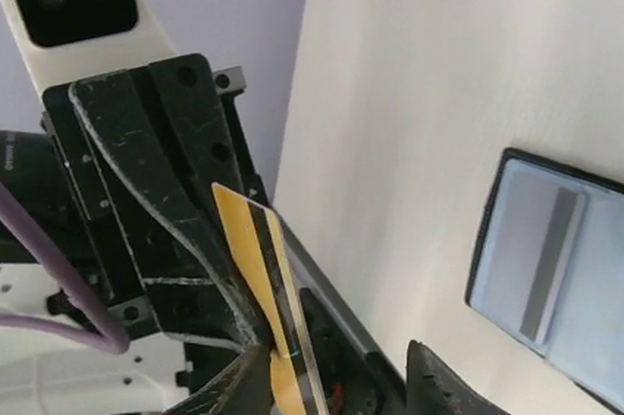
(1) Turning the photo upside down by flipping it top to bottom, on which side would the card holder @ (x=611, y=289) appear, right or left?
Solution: right
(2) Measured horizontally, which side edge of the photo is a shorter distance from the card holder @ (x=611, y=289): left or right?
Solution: right
